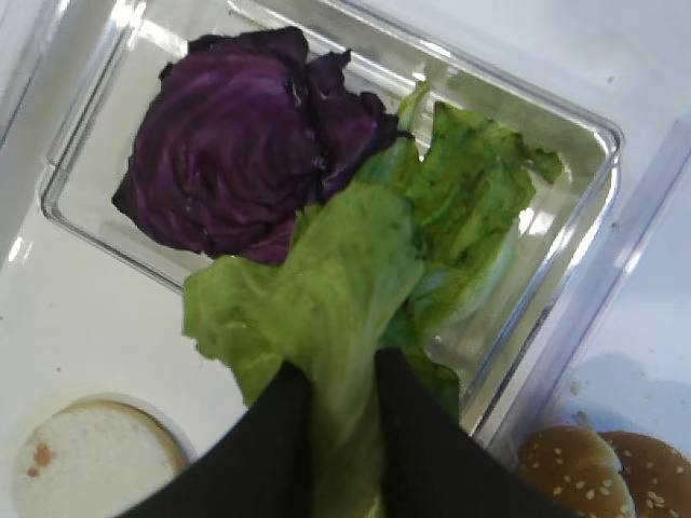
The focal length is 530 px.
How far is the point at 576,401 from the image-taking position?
243 millimetres

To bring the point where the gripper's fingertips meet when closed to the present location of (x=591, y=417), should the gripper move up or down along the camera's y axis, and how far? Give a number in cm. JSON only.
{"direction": "down", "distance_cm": 4.7}

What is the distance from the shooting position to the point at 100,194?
270 millimetres

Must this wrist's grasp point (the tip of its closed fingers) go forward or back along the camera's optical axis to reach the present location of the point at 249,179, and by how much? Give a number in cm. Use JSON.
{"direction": "forward", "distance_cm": 9.5}

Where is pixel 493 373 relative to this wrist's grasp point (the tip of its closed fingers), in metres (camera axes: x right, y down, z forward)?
(0.067, 0.027, 0.123)

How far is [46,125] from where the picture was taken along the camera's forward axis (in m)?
0.27

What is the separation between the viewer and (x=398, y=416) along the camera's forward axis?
0.287ft

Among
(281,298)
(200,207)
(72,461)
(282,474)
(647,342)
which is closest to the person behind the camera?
(282,474)

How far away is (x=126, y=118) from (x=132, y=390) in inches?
5.44

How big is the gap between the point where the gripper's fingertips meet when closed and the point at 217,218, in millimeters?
119

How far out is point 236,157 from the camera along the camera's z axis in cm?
21.4

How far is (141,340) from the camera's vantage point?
0.27m

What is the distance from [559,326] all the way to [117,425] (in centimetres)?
21.8

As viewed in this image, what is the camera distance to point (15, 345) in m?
0.28

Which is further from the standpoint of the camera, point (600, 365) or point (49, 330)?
point (49, 330)

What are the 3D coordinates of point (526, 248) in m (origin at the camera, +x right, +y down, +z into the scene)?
(0.080, 0.003, 0.239)

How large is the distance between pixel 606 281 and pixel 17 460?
0.30 m

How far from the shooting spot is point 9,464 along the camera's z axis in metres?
0.28

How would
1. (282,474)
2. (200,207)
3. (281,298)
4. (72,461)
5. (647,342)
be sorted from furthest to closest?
(72,461) > (647,342) > (200,207) > (281,298) > (282,474)

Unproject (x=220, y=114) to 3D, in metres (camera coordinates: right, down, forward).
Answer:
(-0.052, -0.052, 0.217)

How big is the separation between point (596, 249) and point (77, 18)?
0.27 metres

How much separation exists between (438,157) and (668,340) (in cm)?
13.3

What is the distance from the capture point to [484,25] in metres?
0.24

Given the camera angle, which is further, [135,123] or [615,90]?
[135,123]

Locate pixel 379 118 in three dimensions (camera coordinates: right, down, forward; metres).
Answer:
(0.013, -0.052, 0.221)

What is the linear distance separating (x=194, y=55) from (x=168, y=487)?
205mm

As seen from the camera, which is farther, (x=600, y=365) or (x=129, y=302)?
(x=129, y=302)
